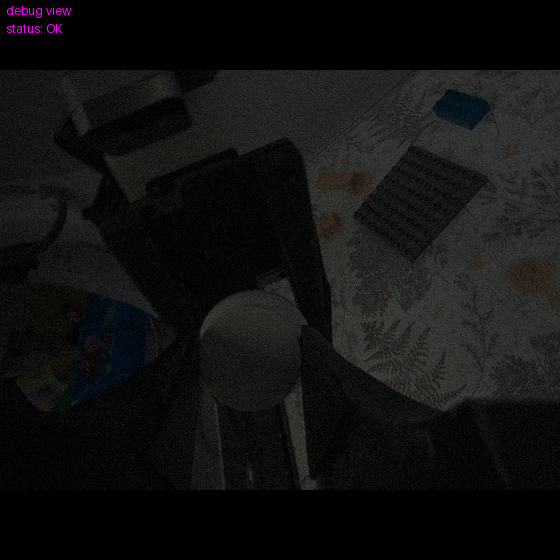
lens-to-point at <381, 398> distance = 7.7 cm
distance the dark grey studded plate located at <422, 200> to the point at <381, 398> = 46.9 cm
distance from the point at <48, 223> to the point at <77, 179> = 4.9 cm
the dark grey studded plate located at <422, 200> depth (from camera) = 49.9 cm
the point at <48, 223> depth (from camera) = 33.0 cm
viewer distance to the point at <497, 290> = 40.8 cm
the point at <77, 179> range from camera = 32.5 cm
